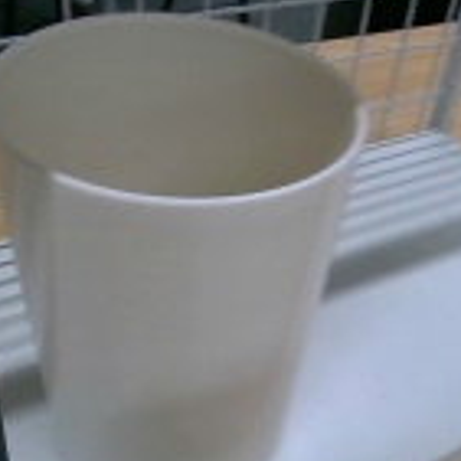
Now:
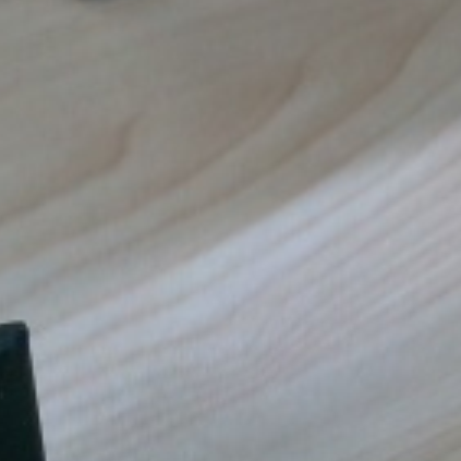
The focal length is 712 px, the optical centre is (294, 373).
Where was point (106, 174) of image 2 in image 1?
out of view
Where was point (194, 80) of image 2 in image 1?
out of view
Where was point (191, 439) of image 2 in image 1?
out of view
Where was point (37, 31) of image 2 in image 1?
out of view
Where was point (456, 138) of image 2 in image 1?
out of view
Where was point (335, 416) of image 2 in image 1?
out of view
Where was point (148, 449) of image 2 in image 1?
out of view
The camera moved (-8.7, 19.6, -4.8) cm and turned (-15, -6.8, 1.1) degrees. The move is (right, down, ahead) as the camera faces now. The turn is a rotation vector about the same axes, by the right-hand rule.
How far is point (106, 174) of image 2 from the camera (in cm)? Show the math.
Match in image 1: out of view, so can't triangulate
Estimated depth ≈ 17.5 cm
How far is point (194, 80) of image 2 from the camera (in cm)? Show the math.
Match in image 1: out of view, so can't triangulate
Estimated depth ≈ 19.1 cm
